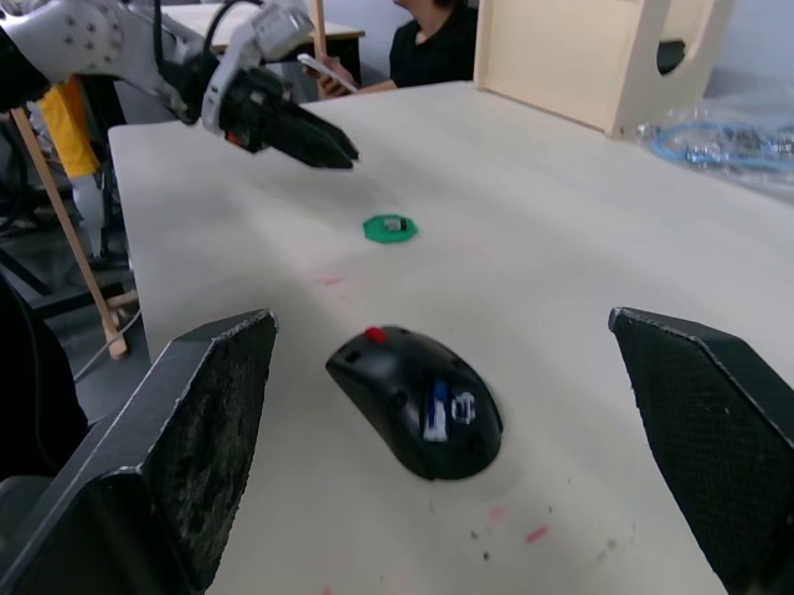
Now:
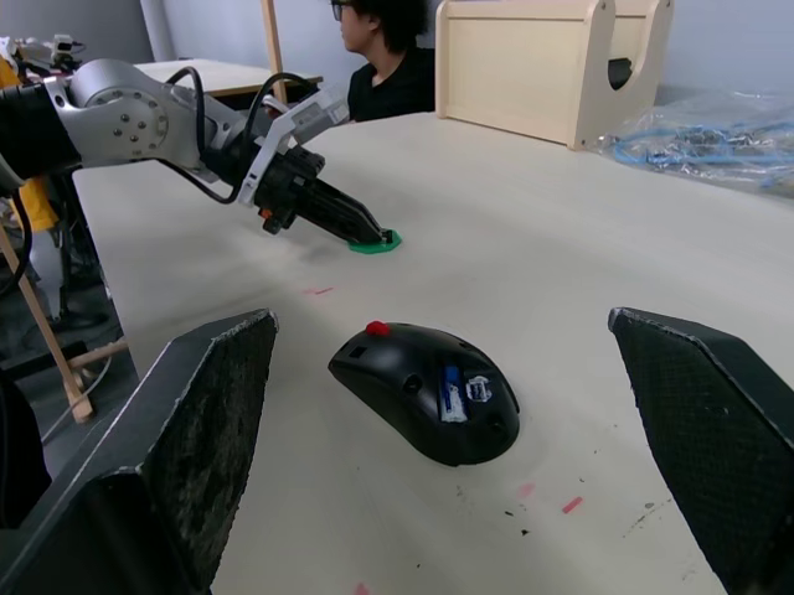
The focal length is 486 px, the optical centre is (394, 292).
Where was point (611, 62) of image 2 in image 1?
[661, 44]
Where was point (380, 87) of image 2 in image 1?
[422, 46]
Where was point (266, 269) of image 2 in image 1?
[281, 253]
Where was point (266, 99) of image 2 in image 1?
moved
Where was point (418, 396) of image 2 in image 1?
[404, 410]
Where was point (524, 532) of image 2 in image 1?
[486, 556]
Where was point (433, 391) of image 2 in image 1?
[419, 407]
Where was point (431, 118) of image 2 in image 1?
[468, 89]
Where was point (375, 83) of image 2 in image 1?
[418, 42]
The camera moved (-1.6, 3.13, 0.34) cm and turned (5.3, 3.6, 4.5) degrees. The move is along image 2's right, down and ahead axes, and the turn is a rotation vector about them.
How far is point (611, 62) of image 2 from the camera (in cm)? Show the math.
Same point in image 1: (661, 44)
Lens distortion: small
With the camera's turn undone = (661, 44) rotated by (-5.3, -3.6, -4.5) degrees = (596, 87)
Disparity in y = 87 - 62 = 25 px
Pixels from centre = 87 - 292 = -205 px
Depth = (focal length · move down - pixels from centre · move ahead) / disparity = (486 · 3.13 - (-205) · 0.34) / 25 = (1521.18 - (-69.7)) / 25 = 1590.88 / 25 = 63.6 cm
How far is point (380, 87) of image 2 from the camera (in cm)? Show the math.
Same point in image 1: (422, 46)
Lens distortion: small
With the camera's turn undone = (422, 46) rotated by (-5.3, -3.6, -4.5) degrees = (374, 100)
Disparity in y = 100 - 87 = 13 px
Pixels from centre = 100 - 292 = -192 px
Depth = (focal length · move down - pixels from centre · move ahead) / disparity = (486 · 3.13 - (-192) · 0.34) / 13 = (1521.18 - (-65.28)) / 13 = 1586.46 / 13 = 122.0 cm
